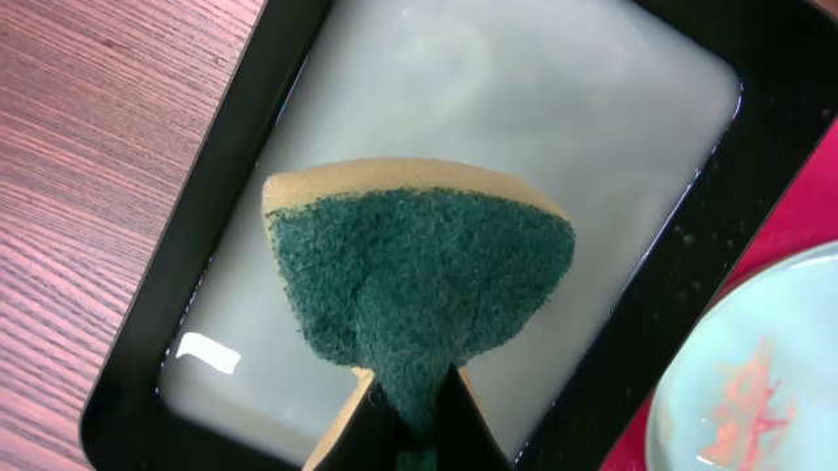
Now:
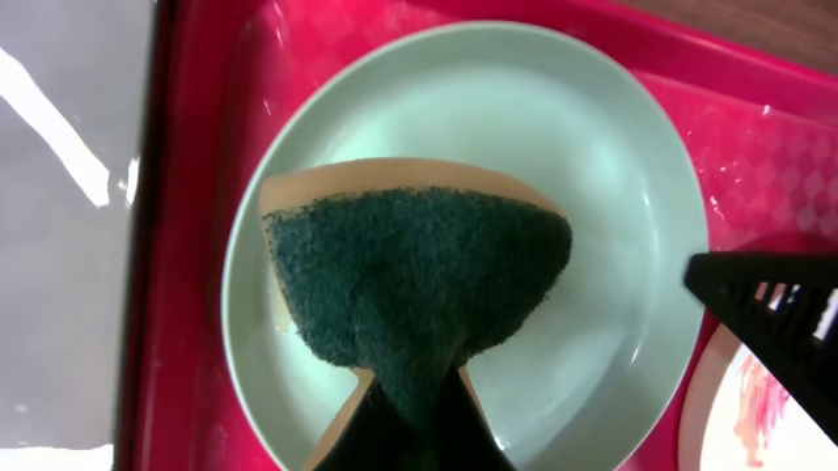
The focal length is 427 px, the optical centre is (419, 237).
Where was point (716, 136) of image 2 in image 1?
out of view
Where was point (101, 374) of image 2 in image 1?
[576, 326]
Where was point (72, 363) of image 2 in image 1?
[565, 311]
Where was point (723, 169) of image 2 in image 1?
out of view
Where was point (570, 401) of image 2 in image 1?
out of view
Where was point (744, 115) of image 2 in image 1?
out of view
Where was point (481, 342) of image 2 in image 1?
on the gripper
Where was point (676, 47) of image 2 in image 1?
out of view
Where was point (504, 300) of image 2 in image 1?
on the gripper
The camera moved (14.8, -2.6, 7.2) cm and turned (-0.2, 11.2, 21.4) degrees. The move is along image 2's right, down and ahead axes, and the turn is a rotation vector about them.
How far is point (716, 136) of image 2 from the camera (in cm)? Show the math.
Match in image 1: out of view, so can't triangulate
Estimated depth ≈ 19.7 cm
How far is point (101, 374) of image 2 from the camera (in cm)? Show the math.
Match in image 1: (576, 326)
Lens distortion: small
Without the rotation = (576, 326) rotated by (0.2, -11.2, -21.4) degrees = (508, 275)
Shift in x = 508 − 101 = 407 px
Pixels from centre = 508 − 419 = 89 px
Depth = (focal length × move right − pixels from centre × move ahead) / shift = (427 × 14.8 − 89 × 7.2) / 407 = (6319.6 − 640.8) / 407 = 5678.8 / 407 = 14.0 cm
